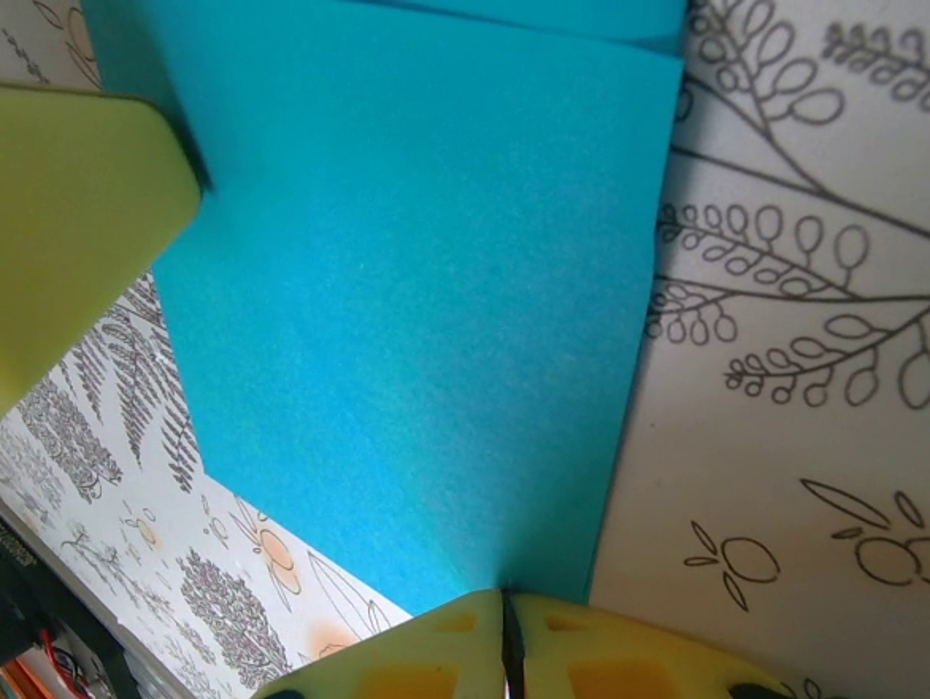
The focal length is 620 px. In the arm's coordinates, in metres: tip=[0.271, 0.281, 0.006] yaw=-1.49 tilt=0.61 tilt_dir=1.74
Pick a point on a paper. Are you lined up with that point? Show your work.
Paper: at (424, 316)
Going straight down, the gripper lands at: (517, 617)
Error right in the picture ≈ -0.011 m
Error up in the picture ≈ 0.046 m
Picture right, in the arm's axes = (cos(yaw), sin(yaw)) = (cos(-1.49), sin(-1.49)) = (0.081, -0.997)
Picture up, in the arm's axes = (-sin(yaw), cos(yaw)) = (0.997, 0.081)
Move = error right · picture right + error up · picture up = -0.011 · (0.081, -0.997) + 0.046 · (0.997, 0.081) = (0.045, 0.015) m
Goal = tip + move = (0.271, 0.281) + (0.045, 0.015) = (0.316, 0.296) m
Distance to move = √(0.045² + 0.015²) = 0.047 m
Lined up (within 0.02 m)? 0.047 ≥ 0.02, so no
